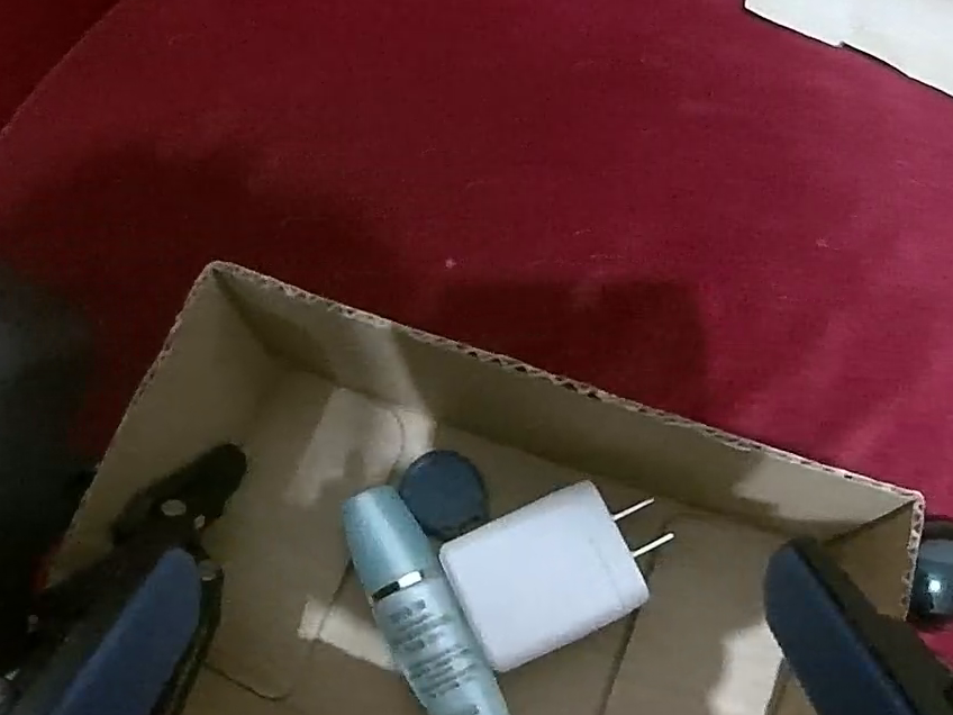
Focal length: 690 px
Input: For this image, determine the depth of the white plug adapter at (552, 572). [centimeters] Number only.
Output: 18.9
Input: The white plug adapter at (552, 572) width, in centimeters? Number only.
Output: 5.1
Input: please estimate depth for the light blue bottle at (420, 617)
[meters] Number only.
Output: 0.188
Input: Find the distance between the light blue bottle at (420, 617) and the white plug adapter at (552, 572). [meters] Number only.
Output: 0.040
